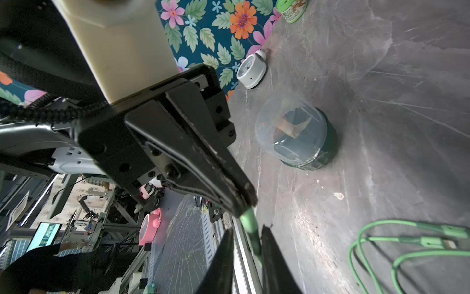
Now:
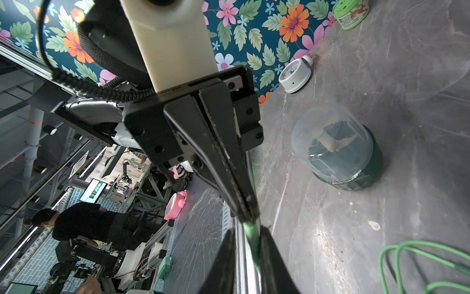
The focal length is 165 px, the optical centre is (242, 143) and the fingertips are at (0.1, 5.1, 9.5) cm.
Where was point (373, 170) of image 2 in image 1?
[330, 146]
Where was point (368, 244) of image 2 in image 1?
[336, 214]
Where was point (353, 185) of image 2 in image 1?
[316, 163]
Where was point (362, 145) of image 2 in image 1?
[317, 126]
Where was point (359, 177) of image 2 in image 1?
[320, 155]
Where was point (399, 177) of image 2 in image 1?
[352, 148]
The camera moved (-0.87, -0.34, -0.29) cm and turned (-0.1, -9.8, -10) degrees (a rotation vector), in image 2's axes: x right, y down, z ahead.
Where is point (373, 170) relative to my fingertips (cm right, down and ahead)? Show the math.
Match in image 1: (330, 146)
Lens distortion: small
Corrected for the turn = (330, 146) rotated by (0.1, 9.8, 10) degrees = (368, 166)
Disparity in x = 368 − 373 = -5 px, too small to triangulate
Depth by eye ≈ 20.6 cm
Right of the camera ≈ 16.3 cm
Down from the camera ≈ 3.2 cm
Offset = (right, down, depth) − fingertips = (16.3, 3.2, 20.6) − (0.1, 5.1, 9.5) = (16.2, -1.9, 11.1) cm
Is that point where the fingertips would close? no
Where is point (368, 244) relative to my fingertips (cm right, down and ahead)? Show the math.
Match in image 1: (336, 214)
Lens distortion: small
Corrected for the turn = (336, 214) rotated by (0.1, 9.8, 10) degrees = (361, 242)
Disparity in x = 361 − 368 = -7 px, too small to triangulate
Depth by eye ≈ 20.7 cm
Right of the camera ≈ 15.7 cm
Down from the camera ≈ 11.9 cm
Offset = (right, down, depth) − fingertips = (15.7, 11.9, 20.7) − (0.1, 5.1, 9.5) = (15.6, 6.8, 11.2) cm
Is that point where the fingertips would close? no
